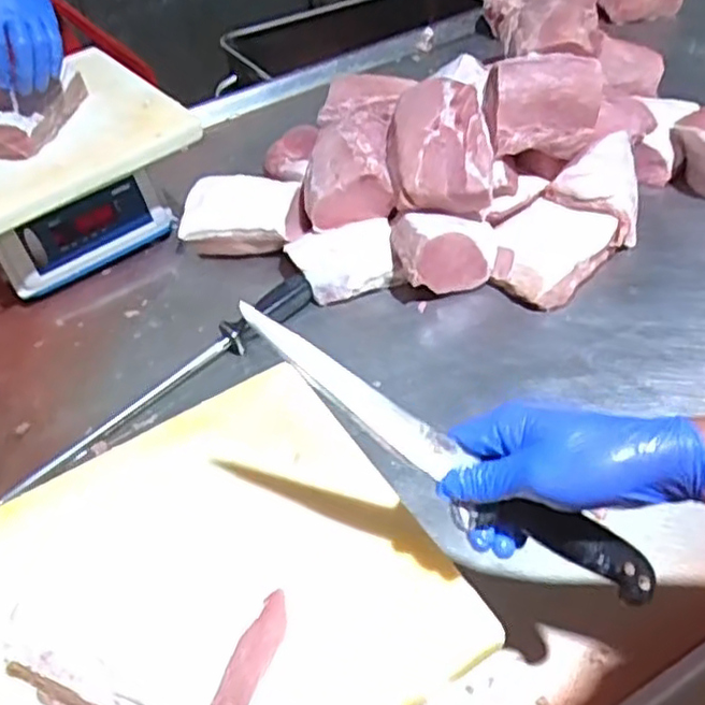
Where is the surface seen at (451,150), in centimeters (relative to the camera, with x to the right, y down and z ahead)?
(12.0, -24.3, 89.9)

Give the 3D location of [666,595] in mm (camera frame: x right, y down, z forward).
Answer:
(266, 206, 631)

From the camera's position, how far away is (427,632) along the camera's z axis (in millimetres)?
513

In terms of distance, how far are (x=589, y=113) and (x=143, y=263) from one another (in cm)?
62.7

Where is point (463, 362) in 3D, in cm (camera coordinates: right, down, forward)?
(12.7, 1.2, 85.1)

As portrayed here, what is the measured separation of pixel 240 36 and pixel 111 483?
1689mm

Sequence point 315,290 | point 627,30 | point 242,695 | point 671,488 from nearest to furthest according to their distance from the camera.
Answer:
point 671,488 < point 242,695 < point 315,290 < point 627,30

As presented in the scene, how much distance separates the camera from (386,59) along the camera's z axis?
144.3 cm

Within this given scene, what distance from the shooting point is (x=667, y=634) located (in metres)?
0.613

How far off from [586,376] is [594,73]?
397 millimetres

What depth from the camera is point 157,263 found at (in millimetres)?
1065

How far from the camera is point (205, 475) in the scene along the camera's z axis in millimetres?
597

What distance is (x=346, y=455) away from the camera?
0.590 metres

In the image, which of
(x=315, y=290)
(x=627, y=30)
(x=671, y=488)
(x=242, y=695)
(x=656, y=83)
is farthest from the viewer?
(x=627, y=30)

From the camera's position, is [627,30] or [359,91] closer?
[359,91]

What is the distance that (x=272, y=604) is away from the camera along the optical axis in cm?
47.8

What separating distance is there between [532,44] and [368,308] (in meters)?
0.595

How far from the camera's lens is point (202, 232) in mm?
1004

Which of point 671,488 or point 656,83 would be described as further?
point 656,83

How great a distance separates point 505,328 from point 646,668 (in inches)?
16.07

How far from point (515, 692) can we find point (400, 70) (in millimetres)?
1161

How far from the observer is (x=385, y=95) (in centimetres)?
122.4

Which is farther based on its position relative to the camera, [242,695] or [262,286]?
[262,286]
